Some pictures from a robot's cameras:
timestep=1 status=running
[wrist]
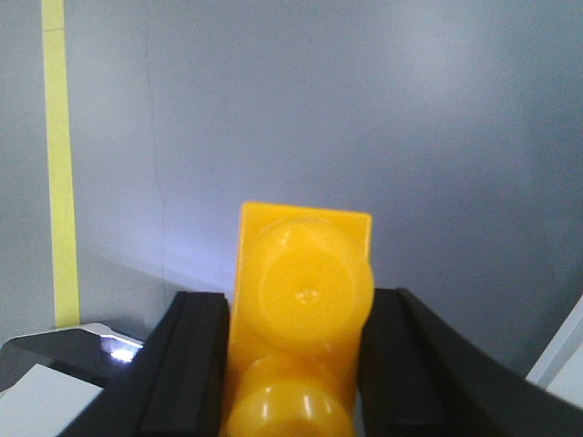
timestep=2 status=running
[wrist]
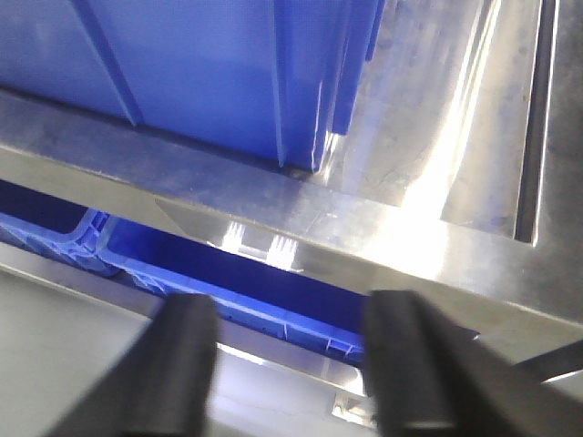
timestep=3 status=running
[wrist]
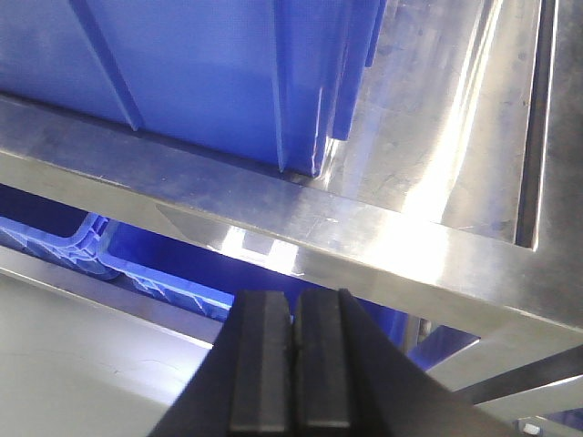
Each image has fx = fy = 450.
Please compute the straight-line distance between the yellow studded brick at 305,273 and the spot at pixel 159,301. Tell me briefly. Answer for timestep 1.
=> Somewhere around 38.9 inches.
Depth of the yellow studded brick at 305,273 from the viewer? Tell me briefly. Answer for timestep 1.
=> About 4.3 inches from the camera.
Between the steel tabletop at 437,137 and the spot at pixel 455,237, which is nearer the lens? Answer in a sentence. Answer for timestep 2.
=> The spot at pixel 455,237 is nearer the lens.
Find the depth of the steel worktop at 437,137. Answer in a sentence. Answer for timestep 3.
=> I'd say 12.1 inches.
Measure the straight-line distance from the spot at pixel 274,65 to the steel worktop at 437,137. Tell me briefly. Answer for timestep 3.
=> Best guess: 5.8 inches.
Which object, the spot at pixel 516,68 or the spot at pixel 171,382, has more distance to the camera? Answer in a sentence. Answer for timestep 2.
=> I think the spot at pixel 516,68.
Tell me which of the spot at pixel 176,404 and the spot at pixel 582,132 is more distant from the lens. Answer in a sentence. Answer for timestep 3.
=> The spot at pixel 582,132 is further.
